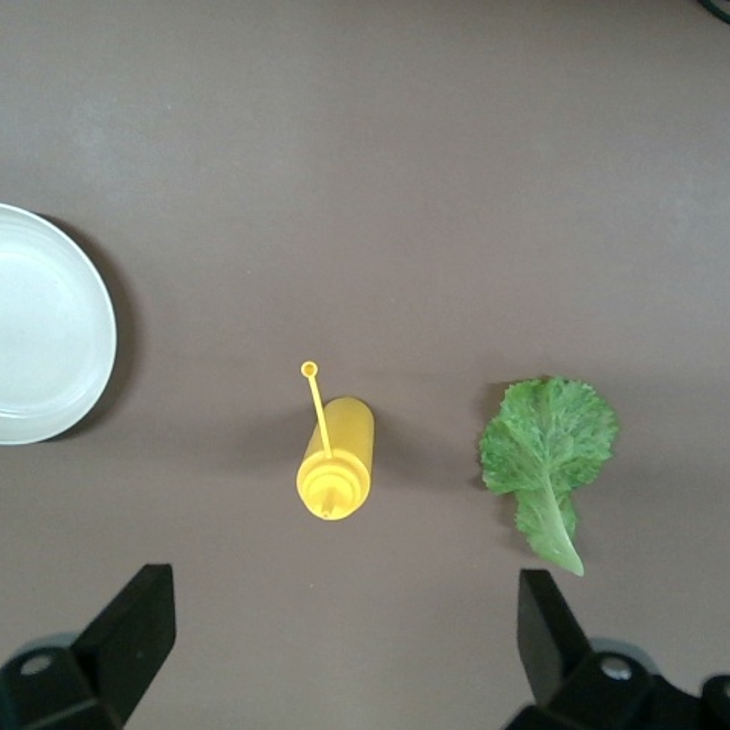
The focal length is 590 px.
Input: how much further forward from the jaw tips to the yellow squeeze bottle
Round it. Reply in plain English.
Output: About 21cm, forward only.
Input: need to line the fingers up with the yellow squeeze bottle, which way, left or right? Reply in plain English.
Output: Left!
